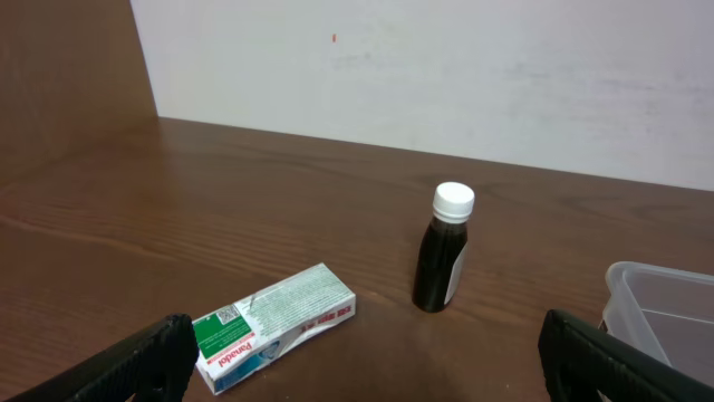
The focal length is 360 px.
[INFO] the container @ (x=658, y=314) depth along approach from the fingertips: 9.9 cm
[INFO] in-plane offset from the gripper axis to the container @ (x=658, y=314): right by 18.7 cm and down by 8.9 cm
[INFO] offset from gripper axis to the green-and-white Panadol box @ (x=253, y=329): left by 7.5 cm and down by 12.2 cm
